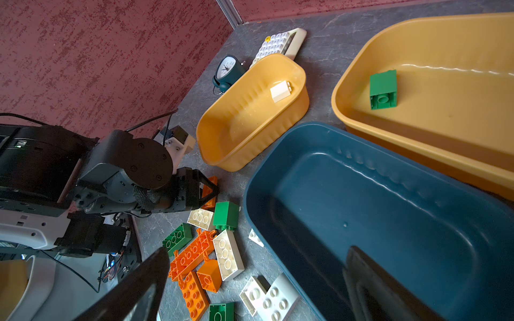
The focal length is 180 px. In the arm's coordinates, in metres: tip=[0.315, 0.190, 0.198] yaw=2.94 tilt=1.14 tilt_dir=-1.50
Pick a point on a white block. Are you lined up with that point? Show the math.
White block: pixel (225, 246)
Where the gripper would land if lowered vertically: (328, 277)
Error right in the picture ~ -0.153 m
Error up in the picture ~ 0.042 m
Picture right, in the arm's axes = (cos(yaw), sin(yaw)) = (cos(2.94), sin(2.94)) = (-0.980, 0.200)
Picture up, in the arm's axes = (-sin(yaw), cos(yaw)) = (-0.200, -0.980)
Move = error right * picture right + error up * picture up = -0.153 * (-0.980, 0.200) + 0.042 * (-0.200, -0.980) = (0.142, -0.072) m
Target = tip + move = (0.315, 0.190) + (0.142, -0.072) = (0.457, 0.118) m
Length of the move = sqrt(0.142**2 + (-0.072)**2) = 0.159 m
Lined up (within 0.02 m)? 0.159 >= 0.02, so no
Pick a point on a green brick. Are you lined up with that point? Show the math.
Green brick: pixel (225, 217)
Where the gripper would land if lowered vertically: (328, 277)
Error right in the picture ~ -0.147 m
Error up in the picture ~ 0.083 m
Picture right, in the arm's axes = (cos(yaw), sin(yaw)) = (cos(2.94), sin(2.94)) = (-0.980, 0.200)
Picture up, in the arm's axes = (-sin(yaw), cos(yaw)) = (-0.200, -0.980)
Move = error right * picture right + error up * picture up = -0.147 * (-0.980, 0.200) + 0.083 * (-0.200, -0.980) = (0.127, -0.111) m
Target = tip + move = (0.315, 0.190) + (0.127, -0.111) = (0.442, 0.079) m
Length of the move = sqrt(0.127**2 + (-0.111)**2) = 0.169 m
Lined up (within 0.02 m)? 0.169 >= 0.02, so no
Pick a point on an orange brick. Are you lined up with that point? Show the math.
Orange brick: pixel (193, 293)
Where the gripper would land if lowered vertically: (328, 277)
Error right in the picture ~ -0.221 m
Error up in the picture ~ -0.018 m
Picture right, in the arm's axes = (cos(yaw), sin(yaw)) = (cos(2.94), sin(2.94)) = (-0.980, 0.200)
Picture up, in the arm's axes = (-sin(yaw), cos(yaw)) = (-0.200, -0.980)
Move = error right * picture right + error up * picture up = -0.221 * (-0.980, 0.200) + (-0.018) * (-0.200, -0.980) = (0.220, -0.027) m
Target = tip + move = (0.315, 0.190) + (0.220, -0.027) = (0.535, 0.163) m
Length of the move = sqrt(0.220**2 + (-0.027)**2) = 0.222 m
Lined up (within 0.02 m)? 0.222 >= 0.02, so no
